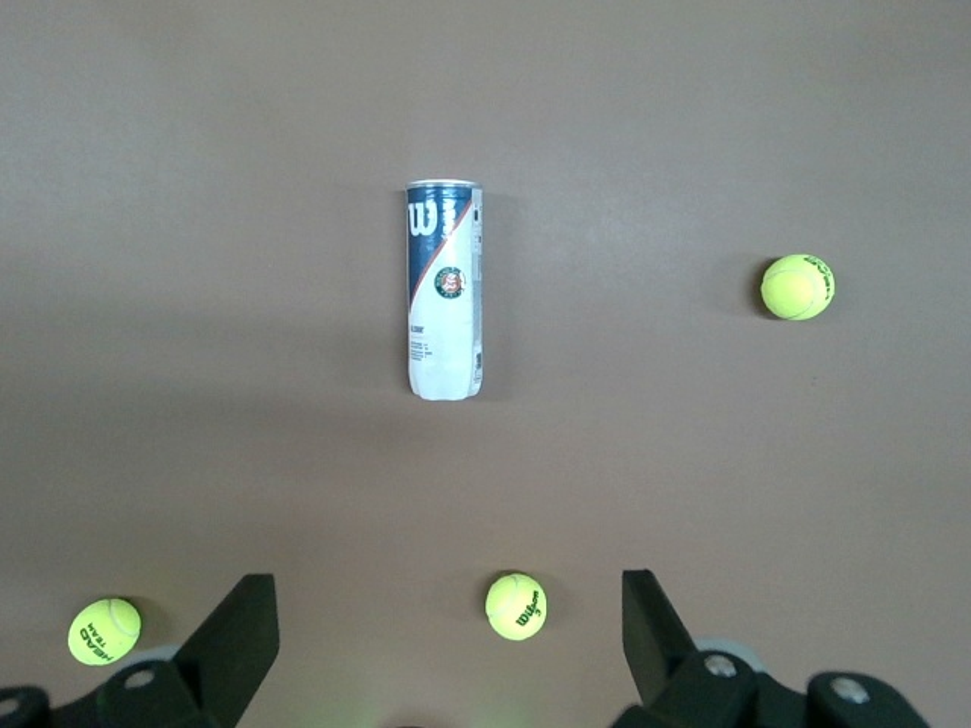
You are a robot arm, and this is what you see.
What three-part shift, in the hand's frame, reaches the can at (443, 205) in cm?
2.7 cm left, then 16.3 cm up, then 39.8 cm forward
